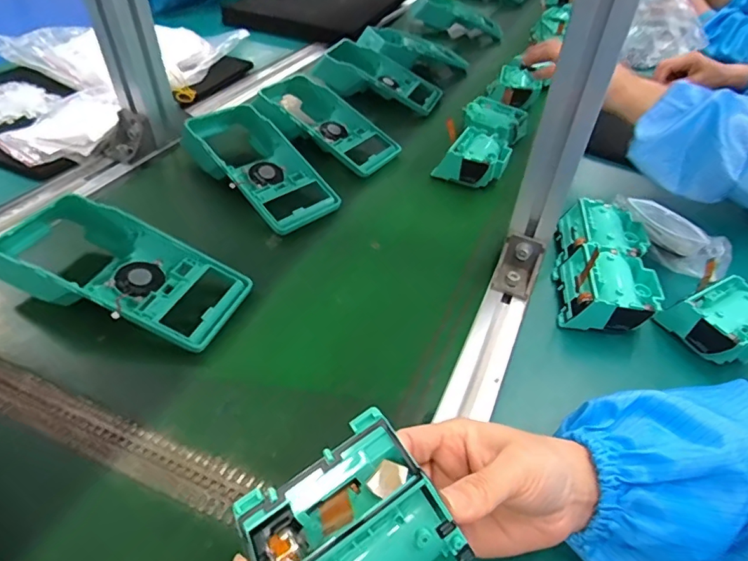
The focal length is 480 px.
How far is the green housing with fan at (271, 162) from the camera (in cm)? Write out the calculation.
Endpoints: (205, 114), (313, 222)
True size ~ 16.2 cm
Size in pixels = sqrt((313 - 205)**2 + (222 - 114)**2) = 153 px
Depth = focal length * true size / size in pixels = 480 * 16.2 / 153 = 50.8 cm
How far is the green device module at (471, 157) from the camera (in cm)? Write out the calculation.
Endpoints: (446, 151), (503, 173)
True size ~ 7.2 cm
Size in pixels = sqrt((503 - 446)**2 + (173 - 151)**2) = 61 px
Depth = focal length * true size / size in pixels = 480 * 7.2 / 61 = 56.7 cm
